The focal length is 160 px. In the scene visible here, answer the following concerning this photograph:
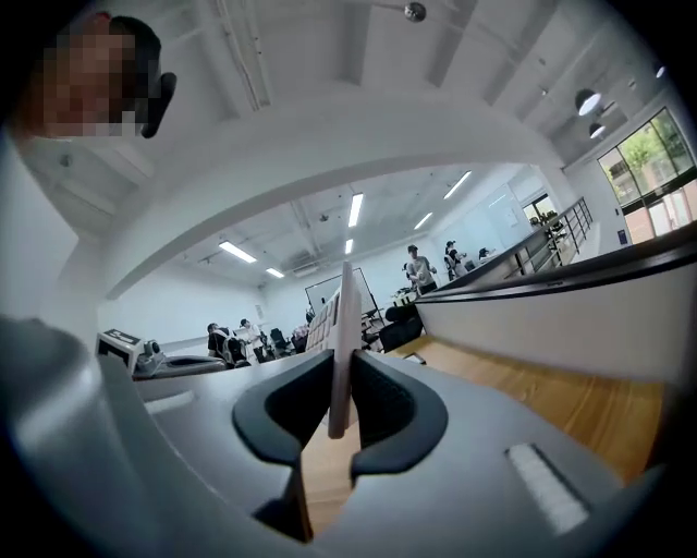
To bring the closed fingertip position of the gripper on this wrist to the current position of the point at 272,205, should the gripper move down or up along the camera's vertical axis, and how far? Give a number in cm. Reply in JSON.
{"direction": "up", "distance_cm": 64.7}

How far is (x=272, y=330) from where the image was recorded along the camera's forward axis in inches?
240.50

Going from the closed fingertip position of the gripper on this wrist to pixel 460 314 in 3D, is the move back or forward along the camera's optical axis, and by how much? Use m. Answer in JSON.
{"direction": "forward", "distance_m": 0.572}

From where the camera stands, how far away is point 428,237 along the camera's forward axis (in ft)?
21.647

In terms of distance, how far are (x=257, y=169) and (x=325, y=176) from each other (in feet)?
1.943

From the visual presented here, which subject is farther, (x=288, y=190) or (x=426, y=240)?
(x=426, y=240)

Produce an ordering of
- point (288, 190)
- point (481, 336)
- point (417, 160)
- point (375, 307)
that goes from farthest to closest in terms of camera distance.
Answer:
point (375, 307)
point (417, 160)
point (288, 190)
point (481, 336)

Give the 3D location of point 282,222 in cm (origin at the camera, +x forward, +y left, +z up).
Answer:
(385.1, 161.3, 127.3)

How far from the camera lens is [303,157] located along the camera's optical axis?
119.8cm

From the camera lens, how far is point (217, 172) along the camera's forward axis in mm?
1145

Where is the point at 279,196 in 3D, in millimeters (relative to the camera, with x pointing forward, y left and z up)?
(1233, 562, 639)

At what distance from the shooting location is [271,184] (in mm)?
1139

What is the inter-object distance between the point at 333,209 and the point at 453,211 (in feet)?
14.907

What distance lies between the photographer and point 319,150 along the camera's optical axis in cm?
121.7

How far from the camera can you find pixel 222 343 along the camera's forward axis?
203.5 cm

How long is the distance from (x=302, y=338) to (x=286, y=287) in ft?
12.611

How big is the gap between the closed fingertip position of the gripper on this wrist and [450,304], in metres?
0.822

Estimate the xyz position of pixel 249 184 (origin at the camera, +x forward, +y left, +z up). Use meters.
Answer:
(1.132, 0.794, 0.728)

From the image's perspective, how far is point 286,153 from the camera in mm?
1201

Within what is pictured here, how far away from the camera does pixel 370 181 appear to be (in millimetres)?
3849

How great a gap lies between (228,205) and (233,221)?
184 millimetres

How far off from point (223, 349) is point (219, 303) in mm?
2697

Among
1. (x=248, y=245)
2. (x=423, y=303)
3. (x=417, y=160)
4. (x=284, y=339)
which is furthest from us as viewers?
(x=284, y=339)

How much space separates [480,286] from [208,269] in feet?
18.118

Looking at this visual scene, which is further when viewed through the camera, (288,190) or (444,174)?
(444,174)

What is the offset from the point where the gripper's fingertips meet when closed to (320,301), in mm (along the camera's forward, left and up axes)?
(3156, 531, -499)

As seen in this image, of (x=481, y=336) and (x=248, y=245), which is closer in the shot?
(x=481, y=336)
